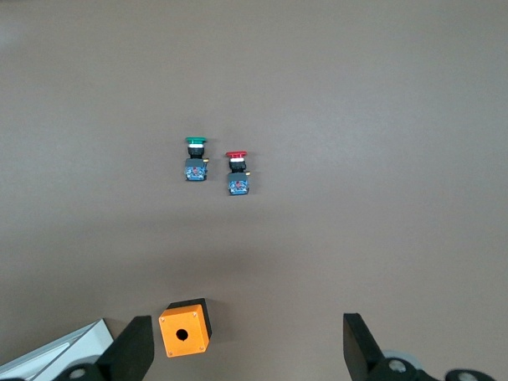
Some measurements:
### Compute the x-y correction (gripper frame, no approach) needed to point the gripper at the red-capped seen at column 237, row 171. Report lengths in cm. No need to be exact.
Move the gripper 4 cm to the left and 7 cm up.

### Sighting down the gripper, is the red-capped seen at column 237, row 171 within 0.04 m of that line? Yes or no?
no

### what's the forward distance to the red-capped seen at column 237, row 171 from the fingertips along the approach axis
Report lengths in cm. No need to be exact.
About 44 cm, forward only.

